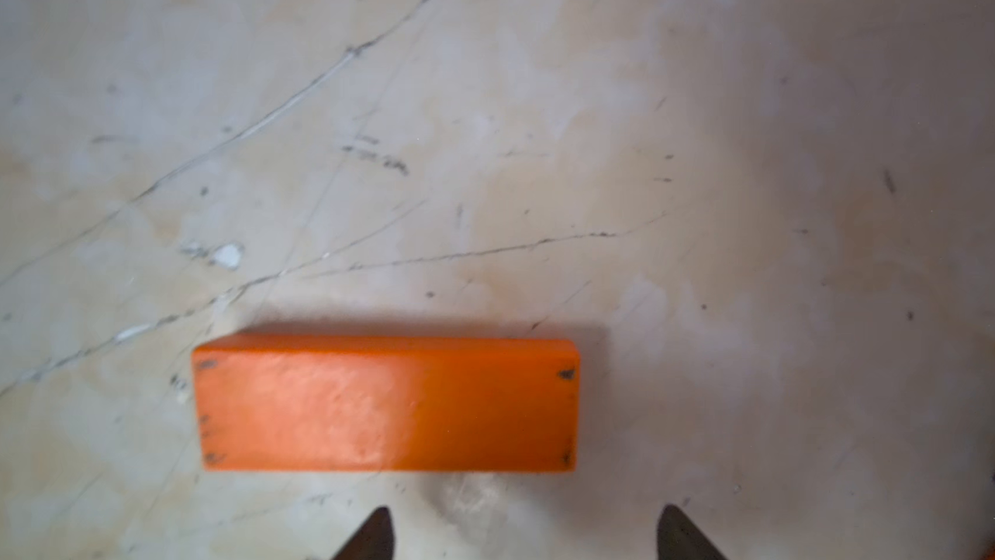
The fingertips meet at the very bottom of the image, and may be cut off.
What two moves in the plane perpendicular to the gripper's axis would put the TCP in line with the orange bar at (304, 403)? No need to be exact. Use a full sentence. To center the orange bar at (304, 403) on the tool axis, the gripper moves 5 cm to the left and 3 cm up.
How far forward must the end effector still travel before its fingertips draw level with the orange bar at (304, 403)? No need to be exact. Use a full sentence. The along-axis distance from the fingertips to the orange bar at (304, 403) works out to 1 cm.
